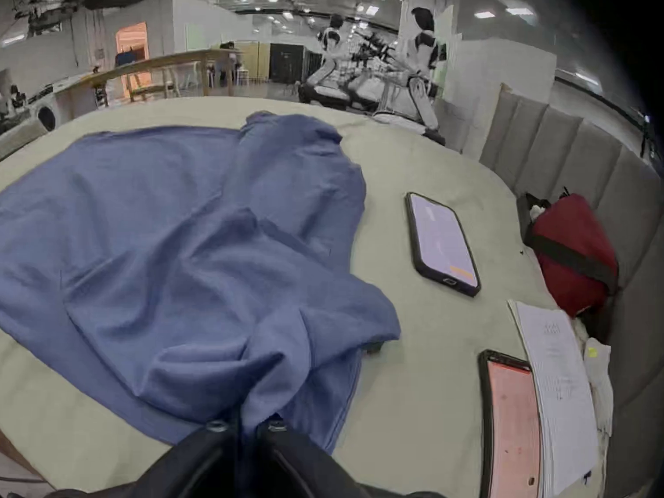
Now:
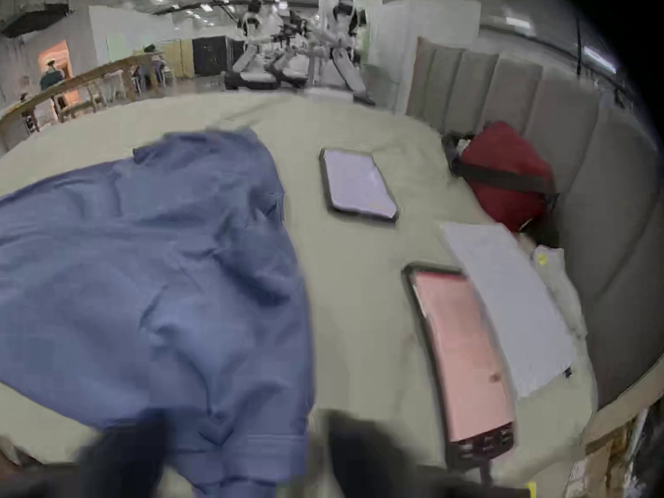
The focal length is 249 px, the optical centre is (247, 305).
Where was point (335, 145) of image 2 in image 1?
[420, 190]
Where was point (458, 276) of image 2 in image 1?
[523, 368]
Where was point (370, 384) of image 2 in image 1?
[430, 479]
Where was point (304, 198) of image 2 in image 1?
[393, 248]
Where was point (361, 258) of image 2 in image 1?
[444, 334]
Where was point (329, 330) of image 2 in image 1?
[405, 416]
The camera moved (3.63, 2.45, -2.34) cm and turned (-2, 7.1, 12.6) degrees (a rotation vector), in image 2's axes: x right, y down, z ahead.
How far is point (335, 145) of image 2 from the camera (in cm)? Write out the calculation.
Same point in image 1: (420, 190)
Lens distortion: too large to triangulate
Depth ≈ 33.6 cm
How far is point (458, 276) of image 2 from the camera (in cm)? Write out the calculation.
Same point in image 1: (523, 368)
Lens distortion: too large to triangulate
Depth ≈ 17.5 cm
